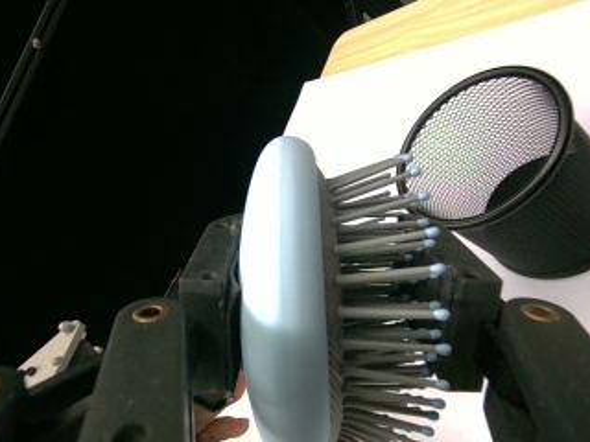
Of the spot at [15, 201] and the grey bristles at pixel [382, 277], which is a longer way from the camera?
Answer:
spot at [15, 201]
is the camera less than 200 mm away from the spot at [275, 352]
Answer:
yes
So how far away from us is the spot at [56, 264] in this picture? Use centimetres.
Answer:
106.0
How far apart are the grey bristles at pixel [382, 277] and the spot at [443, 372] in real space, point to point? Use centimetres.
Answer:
2.2
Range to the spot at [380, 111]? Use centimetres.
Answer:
43.4
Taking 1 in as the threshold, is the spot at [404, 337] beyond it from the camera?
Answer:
yes
